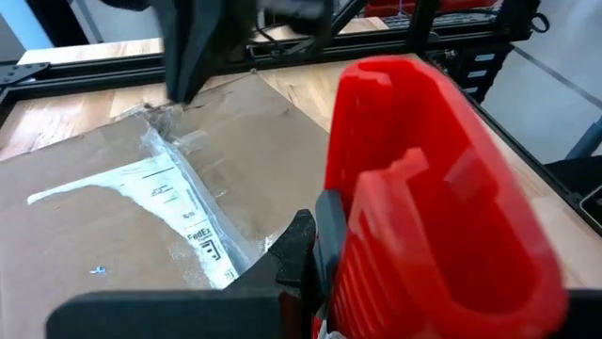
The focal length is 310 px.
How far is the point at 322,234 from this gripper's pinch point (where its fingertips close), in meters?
0.029

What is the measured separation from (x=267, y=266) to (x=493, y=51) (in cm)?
78.4

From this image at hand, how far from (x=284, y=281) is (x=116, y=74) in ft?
1.950

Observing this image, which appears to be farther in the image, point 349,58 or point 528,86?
point 528,86

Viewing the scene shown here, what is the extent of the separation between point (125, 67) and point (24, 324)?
43.1 cm

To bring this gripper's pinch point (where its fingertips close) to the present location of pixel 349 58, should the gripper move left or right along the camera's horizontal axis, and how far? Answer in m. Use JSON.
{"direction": "right", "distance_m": 0.080}

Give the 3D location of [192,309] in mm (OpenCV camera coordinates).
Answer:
(-13, 16, 35)

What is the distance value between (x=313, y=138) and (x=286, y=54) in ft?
0.718

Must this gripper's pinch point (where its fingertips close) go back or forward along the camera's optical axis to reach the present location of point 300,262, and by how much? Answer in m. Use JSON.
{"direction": "back", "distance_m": 0.041}

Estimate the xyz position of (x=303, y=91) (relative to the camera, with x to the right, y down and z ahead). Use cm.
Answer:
(-0.1, -13.9, 52.8)

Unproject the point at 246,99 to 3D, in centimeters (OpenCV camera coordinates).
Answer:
(-9.5, -12.2, 50.9)

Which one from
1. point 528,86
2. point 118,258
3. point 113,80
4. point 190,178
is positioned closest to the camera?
point 118,258

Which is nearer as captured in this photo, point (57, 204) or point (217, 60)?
point (217, 60)

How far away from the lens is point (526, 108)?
1.860 m

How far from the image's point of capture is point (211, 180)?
39.1 centimetres

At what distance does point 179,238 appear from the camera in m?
0.335

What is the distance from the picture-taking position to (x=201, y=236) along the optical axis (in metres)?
0.336

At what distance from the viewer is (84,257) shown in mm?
318

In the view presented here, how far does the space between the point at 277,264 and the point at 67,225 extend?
38.3 cm

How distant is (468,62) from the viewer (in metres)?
0.665

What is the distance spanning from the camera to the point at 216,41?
215 mm

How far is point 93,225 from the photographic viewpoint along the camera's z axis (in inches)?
13.54

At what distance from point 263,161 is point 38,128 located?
1.148 ft

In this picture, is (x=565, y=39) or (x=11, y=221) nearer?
(x=11, y=221)

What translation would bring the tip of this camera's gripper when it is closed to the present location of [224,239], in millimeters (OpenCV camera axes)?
(-97, 55, 225)

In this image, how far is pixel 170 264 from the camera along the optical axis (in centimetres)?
31.4

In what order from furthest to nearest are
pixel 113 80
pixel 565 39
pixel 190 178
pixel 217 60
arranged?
pixel 565 39 → pixel 113 80 → pixel 190 178 → pixel 217 60
